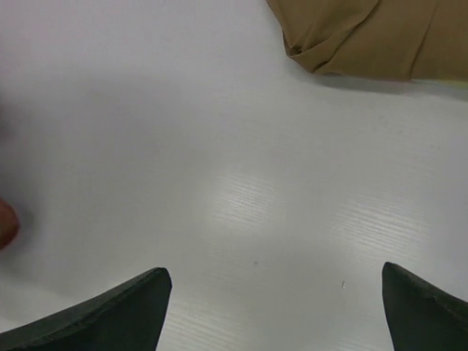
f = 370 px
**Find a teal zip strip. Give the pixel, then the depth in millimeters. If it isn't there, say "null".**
null

